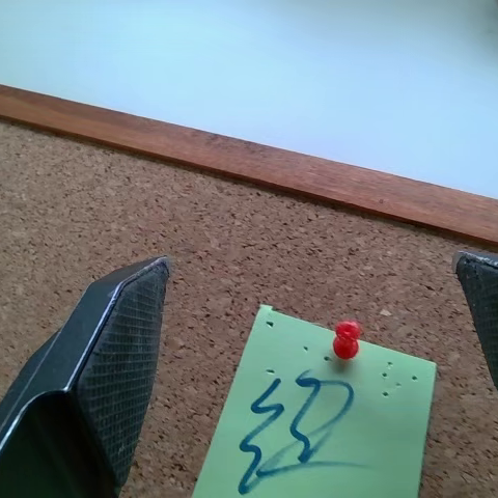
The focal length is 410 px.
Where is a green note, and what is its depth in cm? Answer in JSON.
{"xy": [328, 420], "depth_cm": 10.9}
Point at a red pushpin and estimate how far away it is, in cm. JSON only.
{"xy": [344, 339], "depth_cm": 11.2}
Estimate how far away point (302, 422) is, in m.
0.11
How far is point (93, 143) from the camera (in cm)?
17.0
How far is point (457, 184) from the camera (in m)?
0.15
